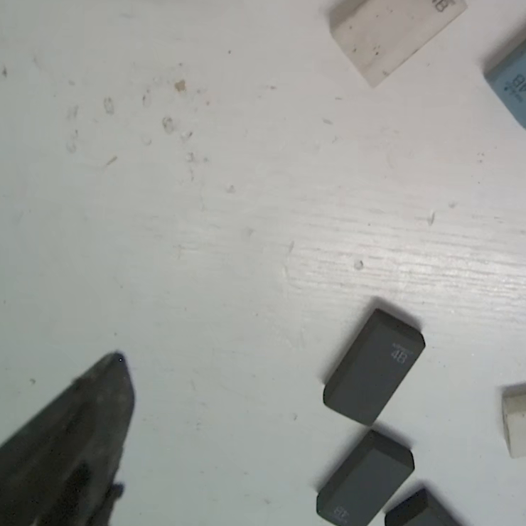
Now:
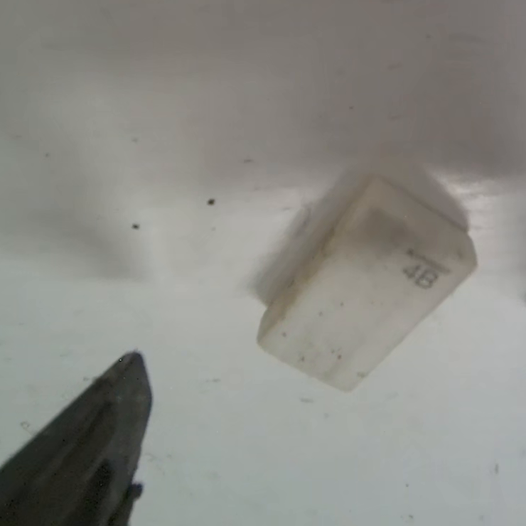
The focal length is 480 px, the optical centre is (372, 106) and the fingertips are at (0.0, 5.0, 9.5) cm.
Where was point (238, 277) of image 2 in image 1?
[321, 3]
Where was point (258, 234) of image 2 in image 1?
out of view
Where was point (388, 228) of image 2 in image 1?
out of view
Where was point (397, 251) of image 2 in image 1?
out of view
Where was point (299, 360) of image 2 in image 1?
[352, 51]
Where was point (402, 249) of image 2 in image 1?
out of view
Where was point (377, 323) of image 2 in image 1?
[406, 32]
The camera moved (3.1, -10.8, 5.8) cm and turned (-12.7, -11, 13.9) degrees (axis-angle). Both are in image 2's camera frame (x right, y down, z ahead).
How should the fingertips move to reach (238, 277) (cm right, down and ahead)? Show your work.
Match in image 1: (321, 3)
Lens distortion: small
With the camera's turn undone = (321, 3) rotated by (12.7, 11, -13.9) degrees = (374, -109)
Disparity in y = -109 - 277 = -386 px
Pixels from centre = -109 - 106 = -215 px
Depth = (focal length * move down - pixels from centre * move ahead) / disparity = (480 * (-10.8) - (-215) * 5.8) / (-386) = (-5184 - (-1247)) / (-386) = -3937 / (-386) = 10.2 cm
Right of the camera ~ -2.9 cm
Down from the camera ~ 3.4 cm
Offset = (right, down, depth) - fingertips = (-2.9, 3.4, 10.2) - (0.0, 5.0, 9.5) = (-2.9, -1.6, 0.7) cm
Between the fingers? maybe
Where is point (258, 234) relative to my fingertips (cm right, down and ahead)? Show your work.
Match in image 1: out of view, so can't triangulate
Depth by eye ~ 10.2 cm
Right of the camera = (x - centre x) * depth / focal length = (258 - 372) * 10.2 / 480 = -2.4 cm
Down from the camera = (y - centre y) * depth / focal length = (234 - 106) * 10.2 / 480 = 2.7 cm
Offset = (right, down, depth) - fingertips = (-2.4, 2.7, 10.2) - (0.0, 5.0, 9.5) = (-2.4, -2.3, 0.7) cm
Between the fingers? no
